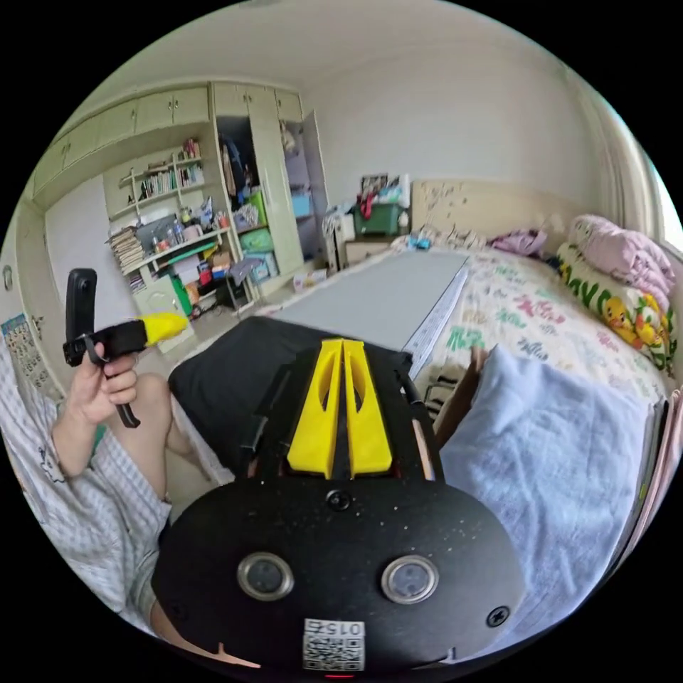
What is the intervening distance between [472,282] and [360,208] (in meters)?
2.420

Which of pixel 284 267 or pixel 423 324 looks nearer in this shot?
pixel 423 324

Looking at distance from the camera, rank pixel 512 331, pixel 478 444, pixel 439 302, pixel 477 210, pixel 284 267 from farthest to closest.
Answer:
pixel 284 267 → pixel 477 210 → pixel 439 302 → pixel 512 331 → pixel 478 444

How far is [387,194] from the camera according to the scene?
2.454 metres

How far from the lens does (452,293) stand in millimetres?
981

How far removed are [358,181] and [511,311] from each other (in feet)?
11.263

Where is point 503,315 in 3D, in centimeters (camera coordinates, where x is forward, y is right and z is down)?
(74.2, 77.6, -14.7)

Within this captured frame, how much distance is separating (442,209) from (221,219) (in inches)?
132.31

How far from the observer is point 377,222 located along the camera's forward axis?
2.661 metres

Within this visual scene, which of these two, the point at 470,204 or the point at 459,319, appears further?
the point at 470,204

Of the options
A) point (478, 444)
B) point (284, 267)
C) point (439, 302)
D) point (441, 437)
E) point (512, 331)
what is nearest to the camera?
point (478, 444)

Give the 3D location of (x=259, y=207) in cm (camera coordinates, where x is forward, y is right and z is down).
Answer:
(281.1, -134.3, -239.6)

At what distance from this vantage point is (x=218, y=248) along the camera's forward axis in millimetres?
2850

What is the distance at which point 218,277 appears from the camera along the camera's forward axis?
2824 mm

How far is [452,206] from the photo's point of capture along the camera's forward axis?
2.182m

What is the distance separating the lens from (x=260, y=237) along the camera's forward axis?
3.095m

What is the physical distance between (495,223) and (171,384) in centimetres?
369.2

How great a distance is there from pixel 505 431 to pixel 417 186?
341.8 cm

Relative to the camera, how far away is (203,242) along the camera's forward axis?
2.521 meters

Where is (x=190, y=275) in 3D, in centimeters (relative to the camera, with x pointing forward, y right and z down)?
(264.7, -241.0, -116.7)

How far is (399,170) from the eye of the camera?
235.8cm

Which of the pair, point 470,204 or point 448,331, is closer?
point 448,331

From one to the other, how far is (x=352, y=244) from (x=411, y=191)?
1289 mm
